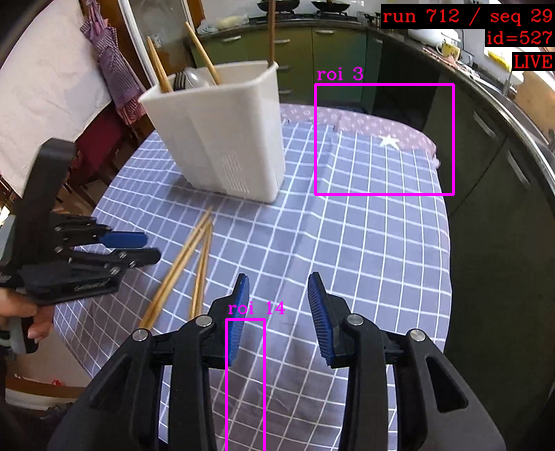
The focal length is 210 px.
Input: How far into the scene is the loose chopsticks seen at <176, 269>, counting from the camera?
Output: about 234 millimetres
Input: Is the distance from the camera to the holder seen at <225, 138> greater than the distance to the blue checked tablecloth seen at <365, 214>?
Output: nope
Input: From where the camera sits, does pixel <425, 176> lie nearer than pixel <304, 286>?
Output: nope
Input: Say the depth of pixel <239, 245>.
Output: about 241 millimetres
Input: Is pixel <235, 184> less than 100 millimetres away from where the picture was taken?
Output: nope
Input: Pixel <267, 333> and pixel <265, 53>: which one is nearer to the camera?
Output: pixel <267, 333>
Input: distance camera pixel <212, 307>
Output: about 88 millimetres
